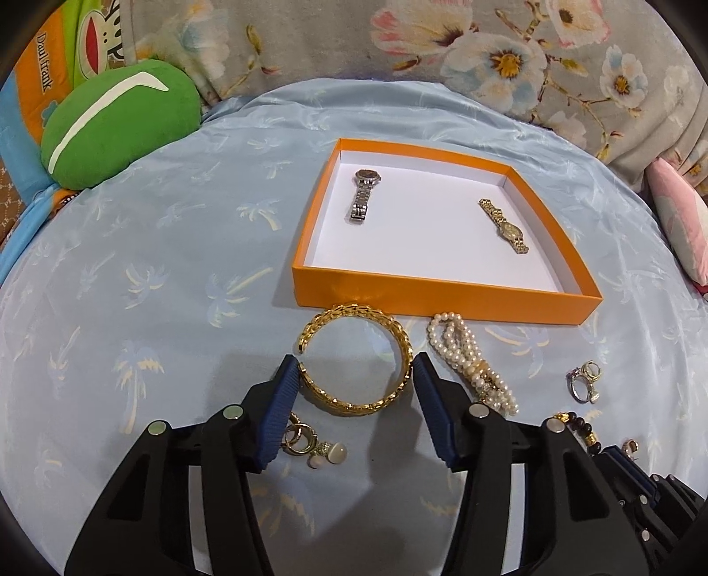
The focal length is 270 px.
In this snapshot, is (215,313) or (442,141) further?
(442,141)

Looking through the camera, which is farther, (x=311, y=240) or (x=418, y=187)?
(x=418, y=187)

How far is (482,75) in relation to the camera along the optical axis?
1.173ft

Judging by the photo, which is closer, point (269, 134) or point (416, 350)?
point (416, 350)

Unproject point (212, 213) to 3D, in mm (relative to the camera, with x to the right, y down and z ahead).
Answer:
(-128, -67, 215)

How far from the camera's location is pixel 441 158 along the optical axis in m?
0.27

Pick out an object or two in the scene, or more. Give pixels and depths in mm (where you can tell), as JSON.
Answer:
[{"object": "silver watch", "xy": [364, 195], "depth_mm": 230}, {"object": "gold watch", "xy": [505, 226], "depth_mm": 215}, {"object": "pearl drop", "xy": [336, 453], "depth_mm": 102}, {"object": "pearl bracelet", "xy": [471, 361]}, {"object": "orange tray", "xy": [443, 297], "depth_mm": 138}, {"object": "blue palm-print bedspread", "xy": [155, 266], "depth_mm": 169}]

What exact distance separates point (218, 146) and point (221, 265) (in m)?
0.26

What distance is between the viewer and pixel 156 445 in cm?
5.3

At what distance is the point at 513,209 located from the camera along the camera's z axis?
0.817ft

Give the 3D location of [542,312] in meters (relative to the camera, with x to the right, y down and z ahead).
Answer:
(0.120, 0.015, 0.143)

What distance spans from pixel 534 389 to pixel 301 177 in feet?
0.89

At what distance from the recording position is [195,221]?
20.8 centimetres

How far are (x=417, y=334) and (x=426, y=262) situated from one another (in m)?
0.06

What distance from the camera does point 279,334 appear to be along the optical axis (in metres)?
0.14

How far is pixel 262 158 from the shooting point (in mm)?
294

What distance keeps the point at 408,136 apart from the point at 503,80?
0.887 ft

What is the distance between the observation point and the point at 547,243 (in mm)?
201
